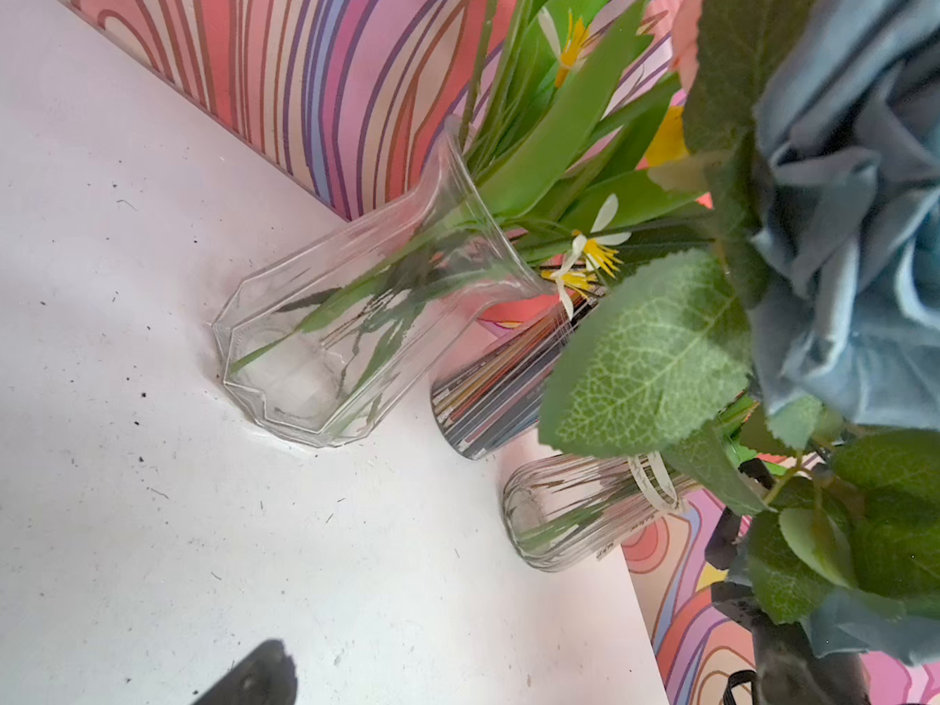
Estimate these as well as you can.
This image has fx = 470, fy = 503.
<question>The vase near (334,327): nearer than 300 mm to the end effector's fingertips? Yes or no?</question>
<answer>yes</answer>
